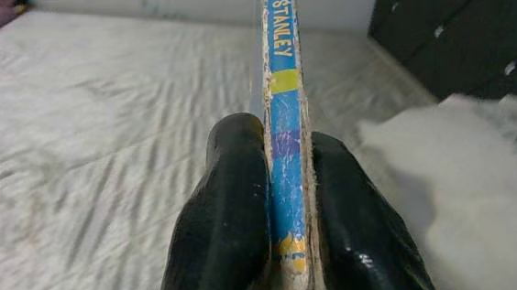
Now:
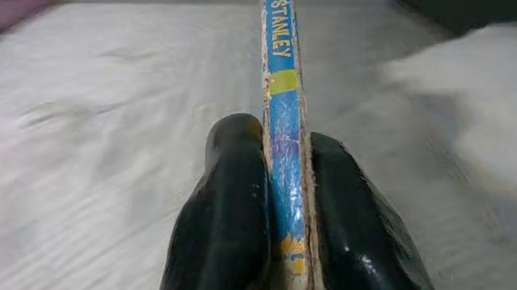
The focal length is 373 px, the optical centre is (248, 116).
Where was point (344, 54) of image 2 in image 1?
[320, 99]
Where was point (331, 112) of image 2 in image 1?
hidden
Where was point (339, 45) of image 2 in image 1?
[316, 87]
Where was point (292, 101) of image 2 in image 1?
moved
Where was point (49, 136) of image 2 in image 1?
[19, 198]
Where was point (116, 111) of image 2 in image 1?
[91, 165]
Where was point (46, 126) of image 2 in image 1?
[16, 184]
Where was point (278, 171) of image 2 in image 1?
moved
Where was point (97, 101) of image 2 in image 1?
[70, 151]
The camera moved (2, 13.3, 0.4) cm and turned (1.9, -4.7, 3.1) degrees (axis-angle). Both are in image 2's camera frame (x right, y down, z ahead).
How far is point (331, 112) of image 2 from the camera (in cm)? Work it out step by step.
Same point in image 1: hidden, so can't triangulate
Depth: about 68.6 cm
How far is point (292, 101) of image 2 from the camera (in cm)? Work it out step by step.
Same point in image 1: it moved, so can't triangulate
Depth: about 8.4 cm
